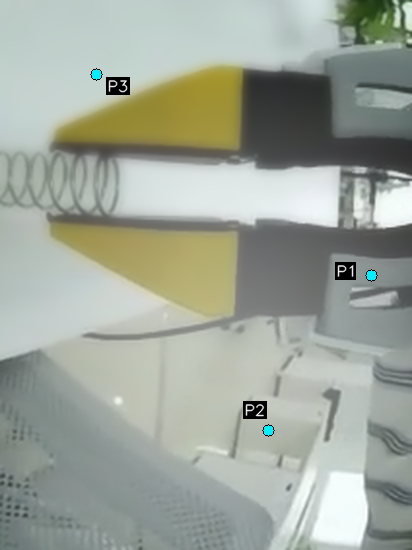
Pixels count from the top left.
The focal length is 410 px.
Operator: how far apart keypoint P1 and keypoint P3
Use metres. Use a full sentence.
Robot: Measured point to point, keypoint P1 and keypoint P3 are 0.220 metres apart.
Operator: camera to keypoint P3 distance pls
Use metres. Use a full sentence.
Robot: As far as I can tell, keypoint P3 is 0.236 metres from the camera.
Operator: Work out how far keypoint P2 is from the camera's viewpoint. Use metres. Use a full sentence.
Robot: Keypoint P2 is at a depth of 3.488 metres.
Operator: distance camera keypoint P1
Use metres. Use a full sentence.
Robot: Along the camera's viewing axis, keypoint P1 is 0.098 metres out.
